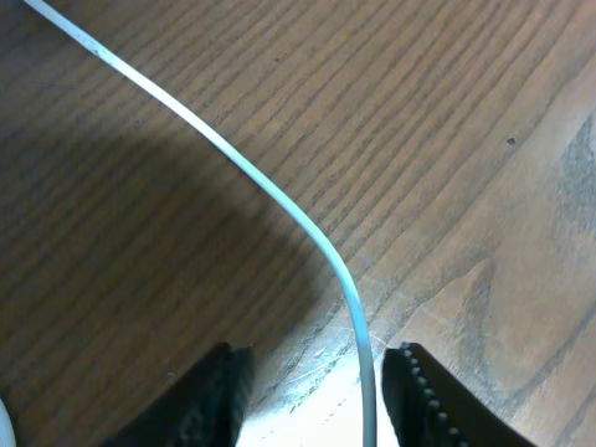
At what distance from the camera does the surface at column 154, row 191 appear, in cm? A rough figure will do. It's about 11 cm away.
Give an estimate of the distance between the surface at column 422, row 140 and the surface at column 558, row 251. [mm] About 71 mm.
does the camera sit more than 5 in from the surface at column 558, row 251 Yes
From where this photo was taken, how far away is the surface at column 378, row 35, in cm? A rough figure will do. Estimated at 14 cm.
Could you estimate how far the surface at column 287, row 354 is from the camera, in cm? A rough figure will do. Roughly 12 cm from the viewpoint.
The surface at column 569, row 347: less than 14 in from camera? Yes
